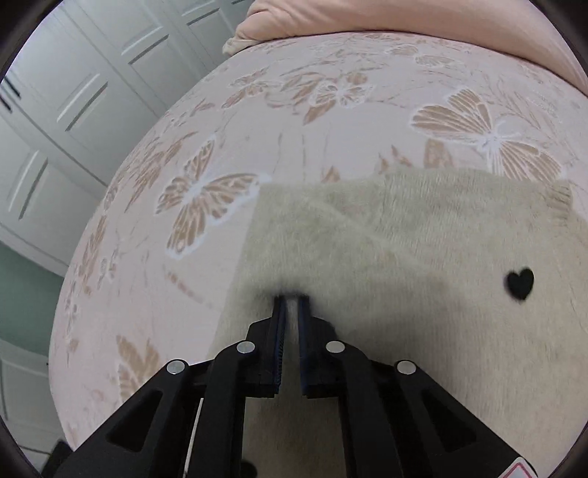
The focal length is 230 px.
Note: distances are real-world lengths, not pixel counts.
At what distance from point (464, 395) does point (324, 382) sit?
0.074m

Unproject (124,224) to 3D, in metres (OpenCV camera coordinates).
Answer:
(-0.211, -0.028, 0.223)

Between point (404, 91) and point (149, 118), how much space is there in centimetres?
107.8

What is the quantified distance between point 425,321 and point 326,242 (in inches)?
2.53

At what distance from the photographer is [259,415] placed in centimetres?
9.5

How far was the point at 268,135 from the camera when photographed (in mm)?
189

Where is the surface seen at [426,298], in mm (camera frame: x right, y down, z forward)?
(60, 23, 90)

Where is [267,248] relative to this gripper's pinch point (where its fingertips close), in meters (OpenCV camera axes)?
(-0.018, -0.036, 0.004)

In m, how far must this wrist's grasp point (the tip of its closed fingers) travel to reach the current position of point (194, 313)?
0.069

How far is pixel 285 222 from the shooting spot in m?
0.135

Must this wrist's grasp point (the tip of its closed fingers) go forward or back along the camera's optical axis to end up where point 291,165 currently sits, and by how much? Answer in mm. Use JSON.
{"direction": "forward", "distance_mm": 32}

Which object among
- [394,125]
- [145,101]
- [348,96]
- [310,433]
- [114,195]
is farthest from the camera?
[145,101]

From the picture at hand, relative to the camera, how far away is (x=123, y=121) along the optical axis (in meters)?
0.662

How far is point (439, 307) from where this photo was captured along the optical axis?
0.284 feet

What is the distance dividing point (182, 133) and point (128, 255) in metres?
0.186

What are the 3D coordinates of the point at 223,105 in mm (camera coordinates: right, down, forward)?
(-101, -197, 262)

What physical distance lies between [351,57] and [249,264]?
0.304 metres

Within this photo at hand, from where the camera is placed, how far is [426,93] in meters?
0.154

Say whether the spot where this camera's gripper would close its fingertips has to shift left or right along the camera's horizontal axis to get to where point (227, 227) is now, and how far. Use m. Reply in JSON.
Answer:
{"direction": "left", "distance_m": 0.050}

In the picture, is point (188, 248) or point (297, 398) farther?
point (188, 248)

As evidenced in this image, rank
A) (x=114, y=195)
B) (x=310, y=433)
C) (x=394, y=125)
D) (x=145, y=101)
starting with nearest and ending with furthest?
(x=310, y=433) < (x=394, y=125) < (x=114, y=195) < (x=145, y=101)

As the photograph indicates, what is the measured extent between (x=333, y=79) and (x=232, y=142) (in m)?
0.137

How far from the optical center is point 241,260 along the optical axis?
0.458ft

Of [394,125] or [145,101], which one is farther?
[145,101]

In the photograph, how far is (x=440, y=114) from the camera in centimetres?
13.8

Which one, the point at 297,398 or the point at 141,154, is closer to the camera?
the point at 297,398

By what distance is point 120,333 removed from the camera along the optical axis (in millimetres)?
154
